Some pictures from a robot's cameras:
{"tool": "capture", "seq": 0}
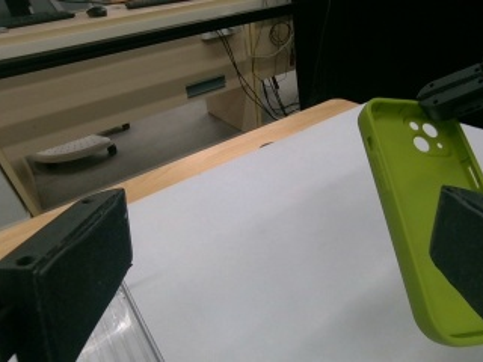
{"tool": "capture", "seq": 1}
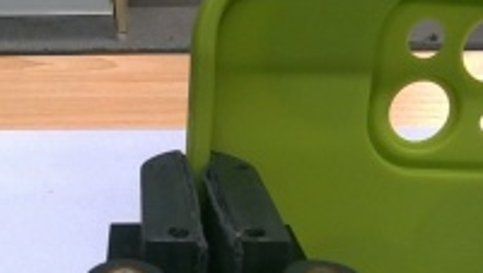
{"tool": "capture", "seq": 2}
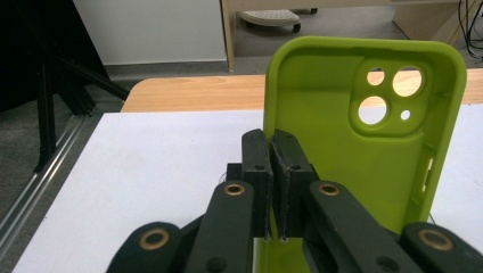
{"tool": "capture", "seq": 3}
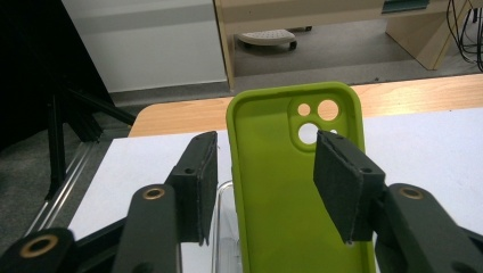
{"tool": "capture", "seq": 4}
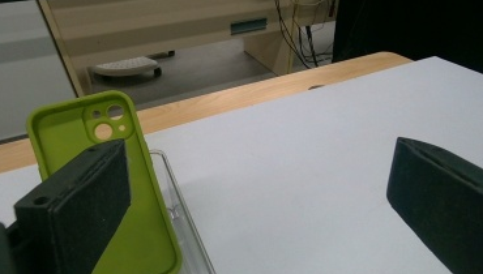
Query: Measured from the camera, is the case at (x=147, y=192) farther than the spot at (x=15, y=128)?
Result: no
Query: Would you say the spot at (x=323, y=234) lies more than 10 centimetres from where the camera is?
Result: yes
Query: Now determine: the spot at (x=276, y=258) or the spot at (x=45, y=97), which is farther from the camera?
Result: the spot at (x=45, y=97)
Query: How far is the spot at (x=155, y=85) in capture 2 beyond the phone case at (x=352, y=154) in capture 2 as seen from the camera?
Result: 25 centimetres
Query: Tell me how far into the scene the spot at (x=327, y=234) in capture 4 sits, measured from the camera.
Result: 26 centimetres
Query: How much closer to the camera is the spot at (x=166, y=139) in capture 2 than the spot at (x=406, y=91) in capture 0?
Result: 99 centimetres
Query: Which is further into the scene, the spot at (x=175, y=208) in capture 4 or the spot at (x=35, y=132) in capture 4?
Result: the spot at (x=175, y=208) in capture 4
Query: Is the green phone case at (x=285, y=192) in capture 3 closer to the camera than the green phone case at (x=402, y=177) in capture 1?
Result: no
